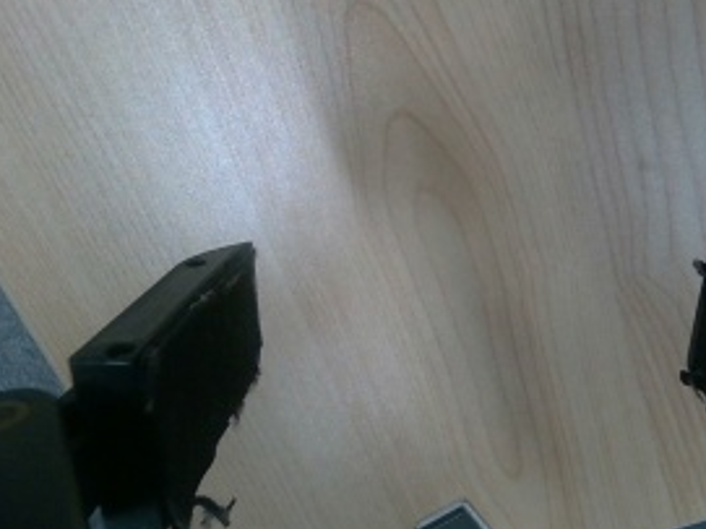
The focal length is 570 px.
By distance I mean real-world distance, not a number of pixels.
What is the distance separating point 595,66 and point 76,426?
0.456ft

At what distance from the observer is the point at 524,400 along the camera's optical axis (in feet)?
0.578

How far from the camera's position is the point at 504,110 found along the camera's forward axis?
0.484ft

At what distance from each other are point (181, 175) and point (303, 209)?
0.112 ft

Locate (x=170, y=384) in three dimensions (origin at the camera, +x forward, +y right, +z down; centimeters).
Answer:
(7.3, -2.2, 1.5)

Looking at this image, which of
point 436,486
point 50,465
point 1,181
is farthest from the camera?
point 436,486

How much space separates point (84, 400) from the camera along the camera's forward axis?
0.069 metres

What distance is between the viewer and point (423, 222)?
159 mm

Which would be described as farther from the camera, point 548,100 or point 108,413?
point 548,100

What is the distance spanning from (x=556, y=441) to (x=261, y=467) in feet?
0.317

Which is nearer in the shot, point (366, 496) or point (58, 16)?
point (58, 16)

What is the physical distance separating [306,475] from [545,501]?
82 millimetres

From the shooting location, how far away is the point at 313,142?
15.5 centimetres

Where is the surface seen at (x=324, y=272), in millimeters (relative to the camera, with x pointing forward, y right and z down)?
(167, -8, 2)

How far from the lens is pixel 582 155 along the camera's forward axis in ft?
0.491

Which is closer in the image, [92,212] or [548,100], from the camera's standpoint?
[548,100]

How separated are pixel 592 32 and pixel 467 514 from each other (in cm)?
15.5

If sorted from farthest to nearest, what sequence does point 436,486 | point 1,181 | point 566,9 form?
point 436,486 > point 1,181 > point 566,9

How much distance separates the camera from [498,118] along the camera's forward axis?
0.486 ft

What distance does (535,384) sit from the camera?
174 millimetres

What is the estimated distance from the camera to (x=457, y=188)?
15.6 centimetres

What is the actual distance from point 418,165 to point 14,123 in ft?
0.353

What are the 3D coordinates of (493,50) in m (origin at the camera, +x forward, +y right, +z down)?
(0.143, 0.037, -0.056)
